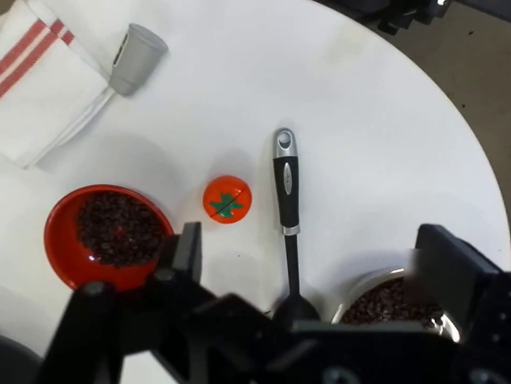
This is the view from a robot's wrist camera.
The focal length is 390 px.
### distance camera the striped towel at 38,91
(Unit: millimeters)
434mm

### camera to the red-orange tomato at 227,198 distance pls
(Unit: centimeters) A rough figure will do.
46cm

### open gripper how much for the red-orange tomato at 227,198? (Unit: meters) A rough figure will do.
0.06m

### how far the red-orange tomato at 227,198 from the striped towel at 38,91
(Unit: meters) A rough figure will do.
0.24m

